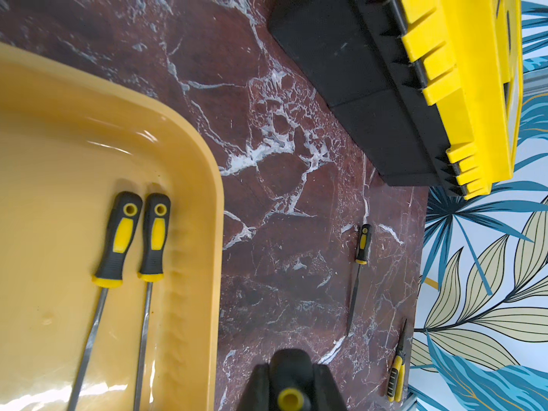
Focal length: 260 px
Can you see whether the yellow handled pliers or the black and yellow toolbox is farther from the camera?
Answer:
Probably the yellow handled pliers.
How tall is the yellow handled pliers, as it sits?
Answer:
It stands 1.6 cm high.
